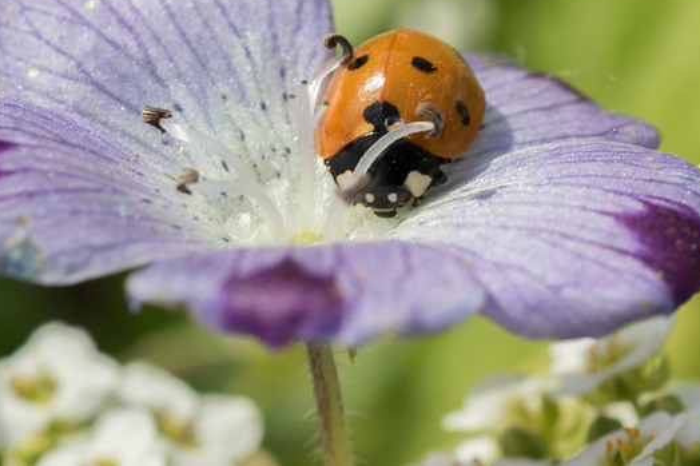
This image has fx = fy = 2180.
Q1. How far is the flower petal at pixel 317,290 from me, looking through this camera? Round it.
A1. Approximately 6 centimetres.

